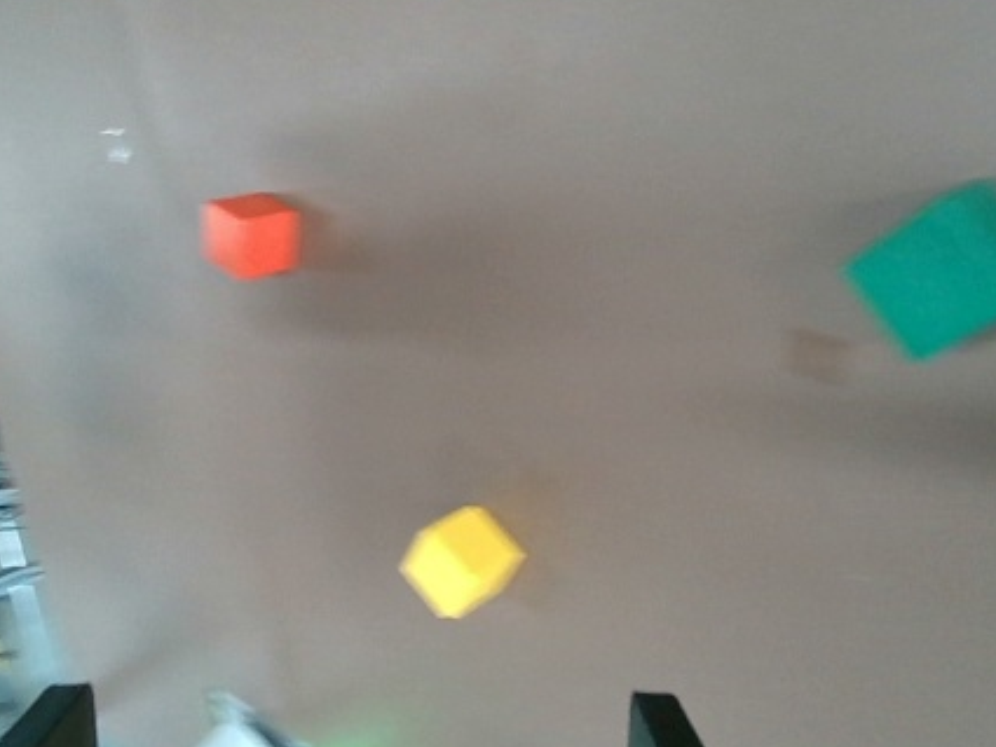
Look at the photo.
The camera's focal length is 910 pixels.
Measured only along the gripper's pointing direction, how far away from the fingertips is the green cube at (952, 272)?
0.179 meters
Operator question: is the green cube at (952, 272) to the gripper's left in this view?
no
